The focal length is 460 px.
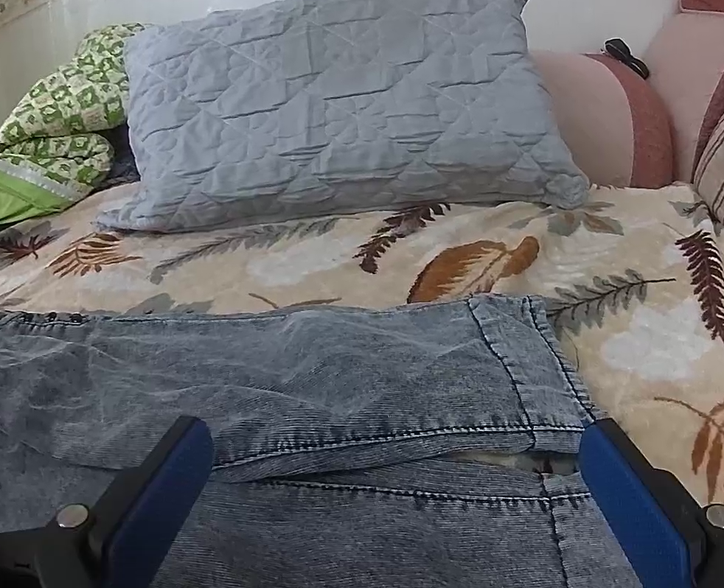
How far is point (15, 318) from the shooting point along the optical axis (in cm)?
35.8

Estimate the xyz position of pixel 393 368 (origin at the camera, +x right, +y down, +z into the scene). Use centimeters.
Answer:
(1.8, 4.2, 25.5)

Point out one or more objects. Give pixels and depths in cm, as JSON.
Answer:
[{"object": "grey quilted pillow", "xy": [340, 113], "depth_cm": 53.2}, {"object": "leaf-print bedspread", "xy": [680, 327], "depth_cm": 32.4}]

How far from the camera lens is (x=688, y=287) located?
373 mm

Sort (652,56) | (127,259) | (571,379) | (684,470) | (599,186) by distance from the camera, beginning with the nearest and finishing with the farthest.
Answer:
1. (684,470)
2. (571,379)
3. (127,259)
4. (599,186)
5. (652,56)

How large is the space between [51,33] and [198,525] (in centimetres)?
127.4

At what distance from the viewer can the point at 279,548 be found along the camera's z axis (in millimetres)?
183

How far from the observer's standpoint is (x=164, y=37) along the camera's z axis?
0.59 m

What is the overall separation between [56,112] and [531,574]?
2.799 ft

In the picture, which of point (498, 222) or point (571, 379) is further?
point (498, 222)

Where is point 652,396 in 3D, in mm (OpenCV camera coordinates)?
(202, 73, 266)

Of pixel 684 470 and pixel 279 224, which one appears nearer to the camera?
pixel 684 470

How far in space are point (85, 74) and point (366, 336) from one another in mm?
753

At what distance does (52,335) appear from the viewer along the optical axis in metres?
0.35

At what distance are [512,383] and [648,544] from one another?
196 millimetres

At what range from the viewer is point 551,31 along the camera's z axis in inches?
30.79

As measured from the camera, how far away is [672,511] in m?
0.06

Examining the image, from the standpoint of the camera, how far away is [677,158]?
2.077ft
